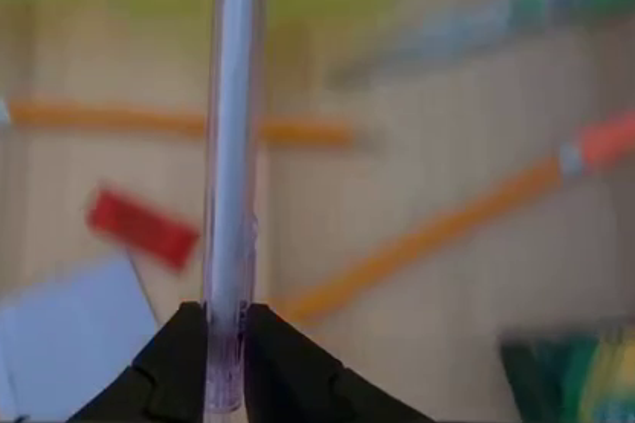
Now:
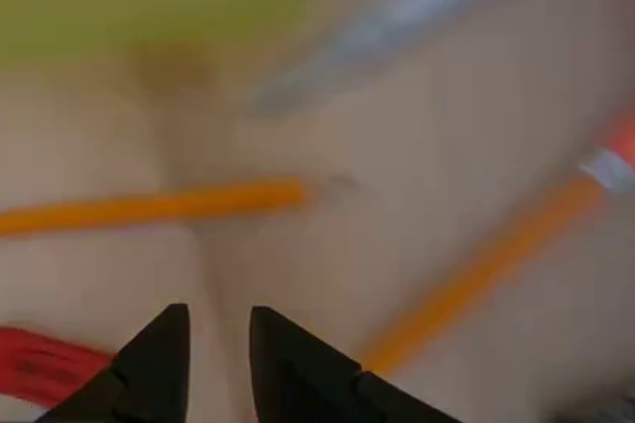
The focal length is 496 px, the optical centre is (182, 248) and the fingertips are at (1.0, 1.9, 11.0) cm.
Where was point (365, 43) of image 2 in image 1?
[430, 44]
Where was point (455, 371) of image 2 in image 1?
[438, 291]
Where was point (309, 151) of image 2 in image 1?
[364, 111]
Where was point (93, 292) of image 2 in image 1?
[188, 182]
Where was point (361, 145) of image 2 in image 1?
[401, 114]
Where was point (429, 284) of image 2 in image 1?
[429, 221]
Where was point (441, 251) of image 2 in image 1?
[442, 198]
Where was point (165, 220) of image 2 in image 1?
[253, 140]
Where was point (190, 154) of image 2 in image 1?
[283, 98]
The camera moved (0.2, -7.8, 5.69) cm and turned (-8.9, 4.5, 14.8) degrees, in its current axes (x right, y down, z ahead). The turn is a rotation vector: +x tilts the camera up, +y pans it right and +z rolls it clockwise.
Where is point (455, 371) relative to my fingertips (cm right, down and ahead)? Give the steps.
Match in image 1: (438, 291)
Lens distortion: small
Without the rotation = (438, 291) rotated by (8.9, -4.5, -14.8) degrees = (385, 154)
Shift in y = 154 - 371 = -217 px
Pixels from centre = 154 - 248 = -94 px
Depth = (focal length * move down - pixels from centre * move ahead) / shift = (496 * (-7.8) - (-94) * 5.69) / (-217) = (-3868.8 - (-534.86)) / (-217) = -3333.94 / (-217) = 15.4 cm
Right of the camera = (x - centre x) * depth / focal length = (455 - 182) * 15.4 / 496 = 8.5 cm
Down from the camera = (y - centre y) * depth / focal length = (371 - 248) * 15.4 / 496 = 3.8 cm
From the fingertips = (right, down, depth) - fingertips = (8.5, 3.8, 15.4) - (1.0, 1.9, 11.0) = (7.5, 1.9, 4.4) cm
Between the fingers? no
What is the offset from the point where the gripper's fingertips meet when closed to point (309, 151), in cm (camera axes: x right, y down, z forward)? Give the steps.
Match in image 1: (364, 111)
Lens distortion: small
Without the rotation = (364, 111) rotated by (8.9, -4.5, -14.8) degrees = (279, -11)
Shift in y = -11 - 151 = -162 px
Pixels from centre = -11 - 248 = -259 px
Depth = (focal length * move down - pixels from centre * move ahead) / shift = (496 * (-7.8) - (-259) * 5.69) / (-162) = (-3868.8 - (-1473.71)) / (-162) = -2395.09 / (-162) = 14.8 cm
Right of the camera = (x - centre x) * depth / focal length = (309 - 182) * 14.8 / 496 = 3.8 cm
Down from the camera = (y - centre y) * depth / focal length = (151 - 248) * 14.8 / 496 = -2.9 cm
From the fingertips = (right, down, depth) - fingertips = (3.8, -2.9, 14.8) - (1.0, 1.9, 11.0) = (2.8, -4.8, 3.8) cm
Between the fingers? no
